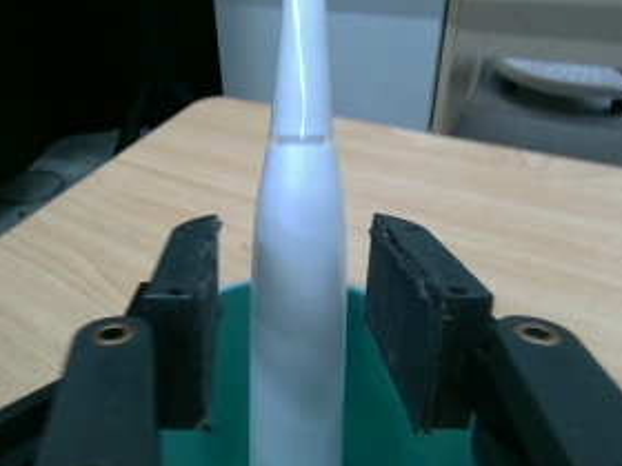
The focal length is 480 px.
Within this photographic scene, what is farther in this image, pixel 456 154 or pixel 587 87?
pixel 587 87

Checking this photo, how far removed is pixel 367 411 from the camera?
0.516 ft

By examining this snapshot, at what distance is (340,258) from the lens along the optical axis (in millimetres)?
98

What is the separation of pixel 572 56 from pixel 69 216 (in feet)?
3.912

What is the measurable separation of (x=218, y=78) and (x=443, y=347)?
4.346 ft

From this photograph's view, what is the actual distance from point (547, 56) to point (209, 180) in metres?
1.093

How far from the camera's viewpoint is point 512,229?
12.23 inches

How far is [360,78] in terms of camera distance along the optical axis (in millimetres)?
1328

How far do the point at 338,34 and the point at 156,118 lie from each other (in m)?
0.560

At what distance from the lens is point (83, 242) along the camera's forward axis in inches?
12.10

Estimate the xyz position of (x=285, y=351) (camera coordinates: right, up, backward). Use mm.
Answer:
(-6, -29, -117)

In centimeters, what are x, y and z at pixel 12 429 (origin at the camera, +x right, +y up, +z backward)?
(-3.9, -2.6, -6.0)

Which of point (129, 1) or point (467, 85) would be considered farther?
point (467, 85)

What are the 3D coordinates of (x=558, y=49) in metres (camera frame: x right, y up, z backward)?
(0.561, 0.420, -1.161)

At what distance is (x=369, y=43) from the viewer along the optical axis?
49.66 inches

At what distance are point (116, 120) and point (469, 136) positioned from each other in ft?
3.649

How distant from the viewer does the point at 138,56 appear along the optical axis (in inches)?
48.96

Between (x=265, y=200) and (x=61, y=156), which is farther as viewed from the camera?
(x=61, y=156)

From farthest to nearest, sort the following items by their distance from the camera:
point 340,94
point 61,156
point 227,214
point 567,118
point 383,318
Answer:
point 567,118 > point 61,156 > point 340,94 > point 227,214 > point 383,318

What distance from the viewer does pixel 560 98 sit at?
1.719 m

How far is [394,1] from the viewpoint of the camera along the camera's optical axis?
1.190 meters

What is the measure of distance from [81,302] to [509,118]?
1614mm

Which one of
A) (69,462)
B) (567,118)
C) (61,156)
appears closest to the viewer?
(69,462)
